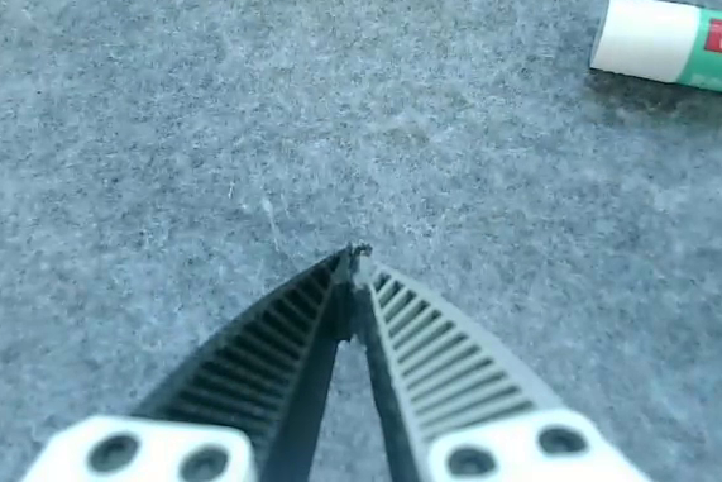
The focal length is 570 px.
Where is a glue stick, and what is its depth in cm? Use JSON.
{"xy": [666, 42], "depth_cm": 15.6}
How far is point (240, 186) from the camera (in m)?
0.170
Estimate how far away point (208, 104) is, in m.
0.179
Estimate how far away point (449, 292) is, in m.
0.152
